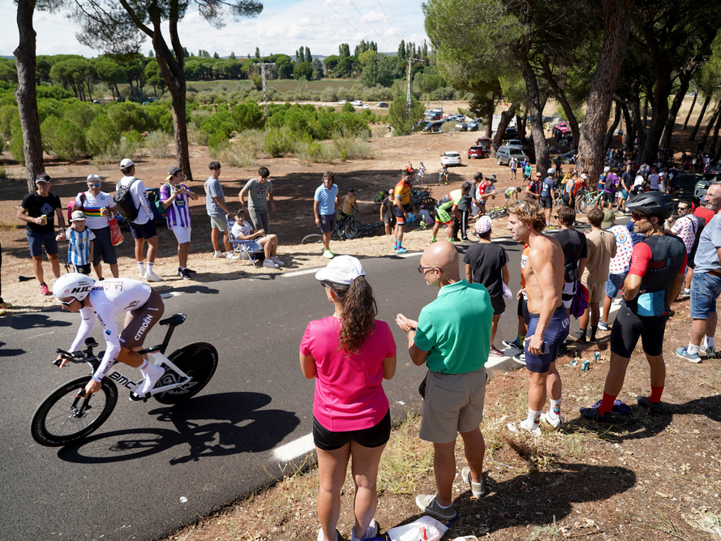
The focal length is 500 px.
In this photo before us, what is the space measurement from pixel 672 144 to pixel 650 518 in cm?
5190

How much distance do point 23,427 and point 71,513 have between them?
4.73 ft

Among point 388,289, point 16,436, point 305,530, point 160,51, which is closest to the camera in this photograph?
point 305,530

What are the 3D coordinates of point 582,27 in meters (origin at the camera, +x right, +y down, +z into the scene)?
(9.74, -10.66, 21.99)

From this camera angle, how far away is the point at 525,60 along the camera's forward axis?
2253cm

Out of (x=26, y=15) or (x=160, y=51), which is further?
(x=160, y=51)

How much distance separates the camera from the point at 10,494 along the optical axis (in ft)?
12.4

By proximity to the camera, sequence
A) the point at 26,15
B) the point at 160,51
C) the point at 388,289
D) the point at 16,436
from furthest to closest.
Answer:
the point at 160,51
the point at 26,15
the point at 388,289
the point at 16,436

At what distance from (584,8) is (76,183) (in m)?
23.9

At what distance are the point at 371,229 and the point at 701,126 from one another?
2334 inches

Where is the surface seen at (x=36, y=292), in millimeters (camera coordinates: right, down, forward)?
(-5141, 348, 7981)

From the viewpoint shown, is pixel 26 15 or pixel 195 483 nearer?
pixel 195 483

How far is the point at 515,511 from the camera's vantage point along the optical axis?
133 inches

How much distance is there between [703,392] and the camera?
186 inches

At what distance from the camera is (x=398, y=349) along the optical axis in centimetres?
650

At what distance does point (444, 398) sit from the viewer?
3.08 metres

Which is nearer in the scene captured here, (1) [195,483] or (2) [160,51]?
(1) [195,483]

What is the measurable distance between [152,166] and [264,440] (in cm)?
2832

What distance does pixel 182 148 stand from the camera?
74.6 ft

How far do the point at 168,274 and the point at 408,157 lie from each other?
3055 centimetres

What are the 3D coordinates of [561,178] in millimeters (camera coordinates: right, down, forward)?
(10371, -4724, 25883)

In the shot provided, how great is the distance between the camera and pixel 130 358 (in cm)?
433

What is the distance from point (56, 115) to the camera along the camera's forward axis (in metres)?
39.9
